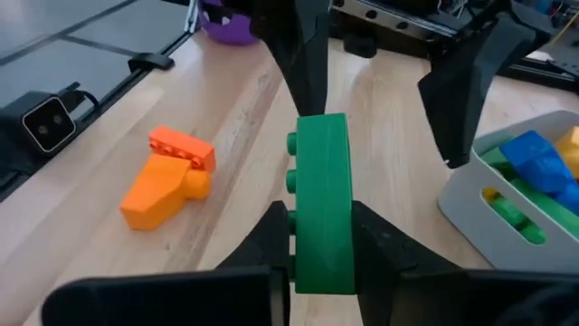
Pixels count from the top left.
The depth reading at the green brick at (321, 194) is 96 mm.
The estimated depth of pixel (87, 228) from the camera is 244 mm.
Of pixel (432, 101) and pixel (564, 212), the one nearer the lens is pixel (432, 101).
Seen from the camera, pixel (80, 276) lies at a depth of 218 mm.
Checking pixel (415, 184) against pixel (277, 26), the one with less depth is pixel (277, 26).
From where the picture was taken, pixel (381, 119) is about 407 mm away.
